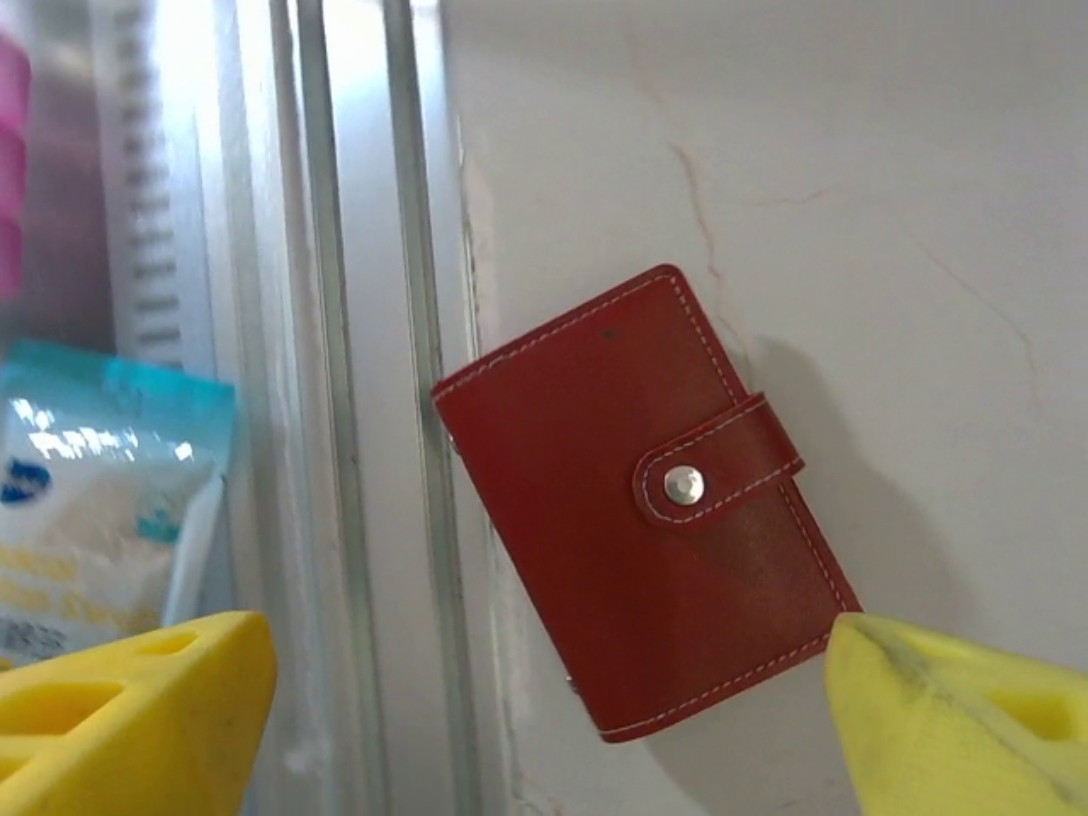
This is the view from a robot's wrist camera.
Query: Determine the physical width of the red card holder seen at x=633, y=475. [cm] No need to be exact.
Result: Something like 8 centimeters.
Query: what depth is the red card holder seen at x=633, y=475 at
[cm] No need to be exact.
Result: 17 centimeters from the camera.
